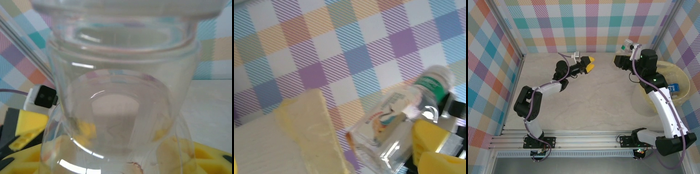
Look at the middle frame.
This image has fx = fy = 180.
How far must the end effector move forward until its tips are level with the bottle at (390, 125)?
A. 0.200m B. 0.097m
B.
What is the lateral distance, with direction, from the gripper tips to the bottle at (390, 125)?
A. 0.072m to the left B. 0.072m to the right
B.
